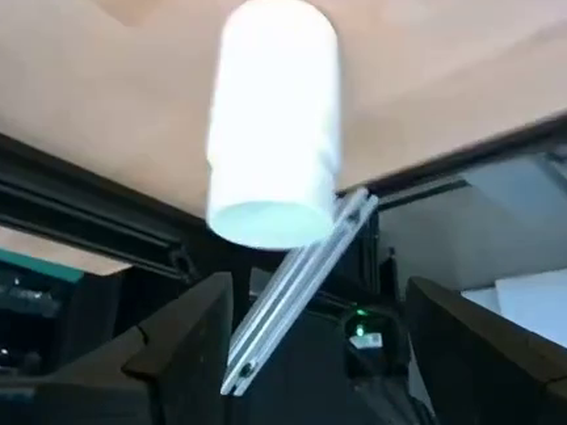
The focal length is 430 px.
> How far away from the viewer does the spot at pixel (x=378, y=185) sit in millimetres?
253mm
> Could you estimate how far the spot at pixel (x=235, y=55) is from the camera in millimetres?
133mm
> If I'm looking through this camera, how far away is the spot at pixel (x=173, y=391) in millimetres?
66mm
